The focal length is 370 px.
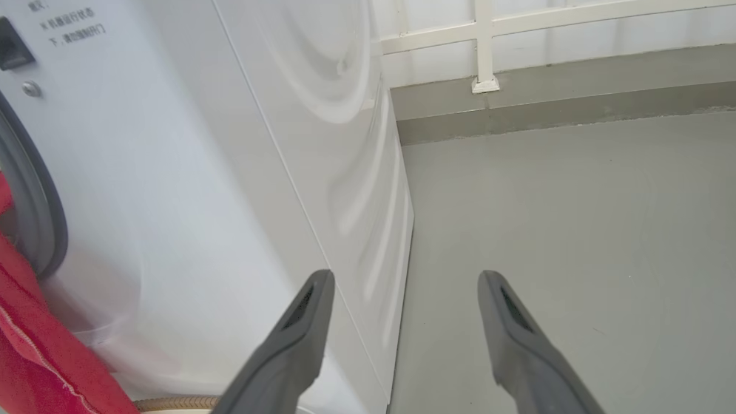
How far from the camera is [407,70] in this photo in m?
1.049

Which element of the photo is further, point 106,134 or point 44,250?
point 44,250

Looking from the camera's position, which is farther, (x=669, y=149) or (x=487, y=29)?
(x=487, y=29)

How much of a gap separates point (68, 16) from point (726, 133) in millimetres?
1042

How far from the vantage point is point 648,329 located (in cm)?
44.0

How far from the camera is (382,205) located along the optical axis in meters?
0.483

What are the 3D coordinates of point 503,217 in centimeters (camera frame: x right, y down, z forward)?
(26.0, 2.1, 67.7)

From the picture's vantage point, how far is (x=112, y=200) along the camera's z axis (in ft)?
0.801

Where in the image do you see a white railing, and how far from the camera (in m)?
(482, 23), 0.872 m

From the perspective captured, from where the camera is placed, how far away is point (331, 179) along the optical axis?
320 millimetres

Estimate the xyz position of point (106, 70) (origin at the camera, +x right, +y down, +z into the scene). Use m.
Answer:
(-0.114, -0.060, 0.165)

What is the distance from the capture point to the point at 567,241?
0.593 meters

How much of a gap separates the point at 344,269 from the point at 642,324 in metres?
0.416

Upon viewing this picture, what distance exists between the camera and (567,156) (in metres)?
0.775

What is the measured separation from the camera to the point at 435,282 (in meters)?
0.596

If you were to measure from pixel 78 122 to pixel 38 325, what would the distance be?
19.7 cm

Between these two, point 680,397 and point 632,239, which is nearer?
point 680,397

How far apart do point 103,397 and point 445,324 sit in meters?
0.406
